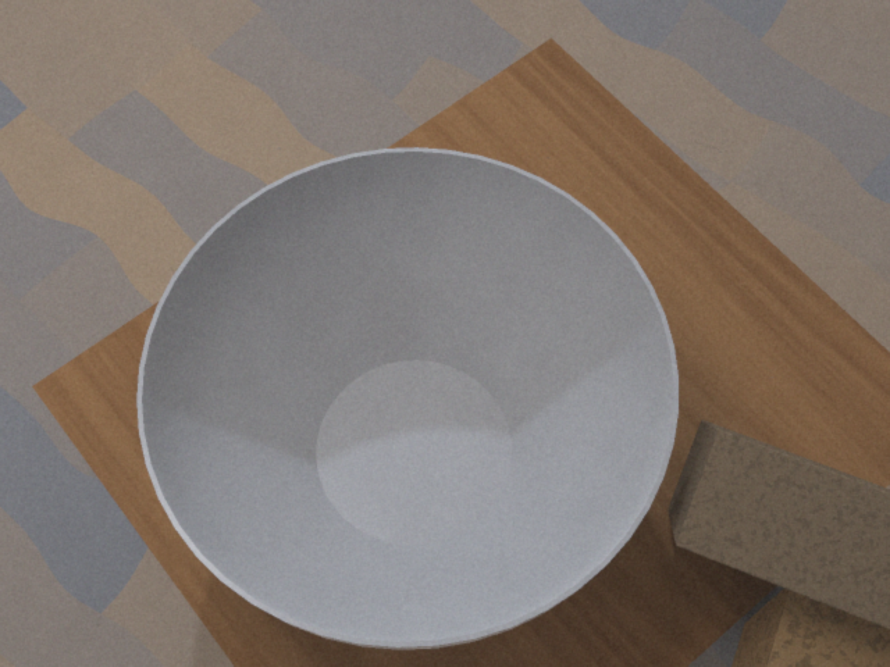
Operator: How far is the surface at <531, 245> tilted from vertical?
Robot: Roughly 27°
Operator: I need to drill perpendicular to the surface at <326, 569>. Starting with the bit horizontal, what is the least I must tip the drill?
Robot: Roughly 45°
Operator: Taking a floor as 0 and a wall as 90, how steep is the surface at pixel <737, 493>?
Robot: Roughly 25°
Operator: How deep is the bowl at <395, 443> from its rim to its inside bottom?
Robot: Roughly 8.7 cm
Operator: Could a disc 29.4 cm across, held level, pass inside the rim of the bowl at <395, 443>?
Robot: No
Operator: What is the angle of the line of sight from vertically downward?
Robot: Roughly 25°
